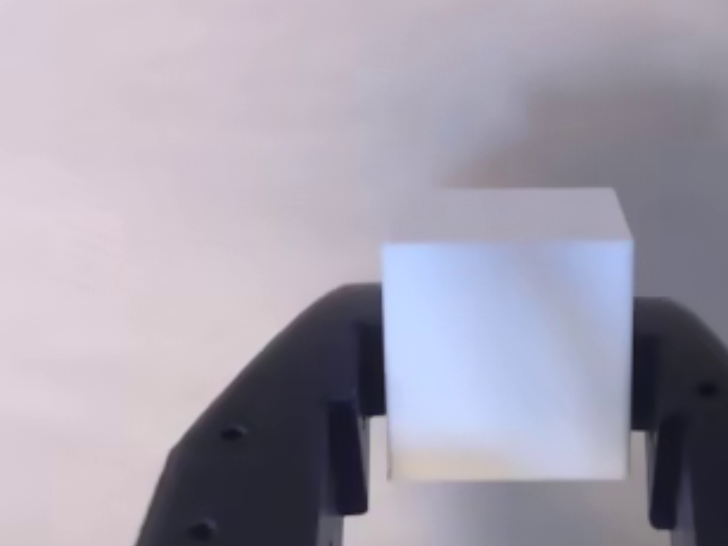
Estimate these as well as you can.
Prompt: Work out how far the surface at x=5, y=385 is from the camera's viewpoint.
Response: 18.1 cm

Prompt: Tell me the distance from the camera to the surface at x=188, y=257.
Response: 17.4 cm

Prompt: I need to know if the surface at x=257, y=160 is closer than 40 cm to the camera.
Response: yes

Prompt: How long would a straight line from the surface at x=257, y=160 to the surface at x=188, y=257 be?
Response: 2.4 cm

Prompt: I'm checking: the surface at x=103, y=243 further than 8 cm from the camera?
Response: yes

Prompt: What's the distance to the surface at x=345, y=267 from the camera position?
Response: 16.9 cm

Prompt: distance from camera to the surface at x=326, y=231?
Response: 17.0 cm

